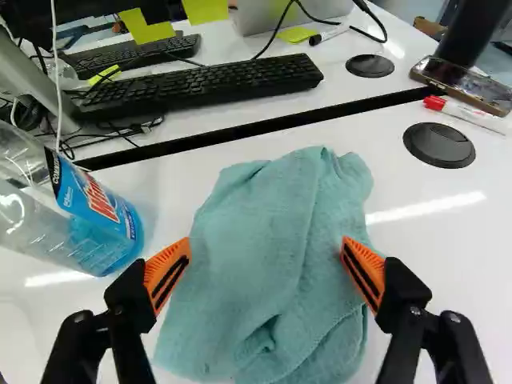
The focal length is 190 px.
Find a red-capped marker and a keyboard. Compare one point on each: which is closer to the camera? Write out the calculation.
Red-capped marker: at (466, 113), depth ≈ 27.2 cm
Keyboard: at (205, 87), depth ≈ 33.6 cm
Compare the depths: 27.2 < 33.6
Closer: red-capped marker
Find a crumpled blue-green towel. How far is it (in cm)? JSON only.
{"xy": [276, 249], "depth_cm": 17.9}
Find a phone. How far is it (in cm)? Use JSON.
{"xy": [464, 84], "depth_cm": 30.2}
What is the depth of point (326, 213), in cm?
19.1
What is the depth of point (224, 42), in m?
0.492
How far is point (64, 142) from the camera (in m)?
0.312
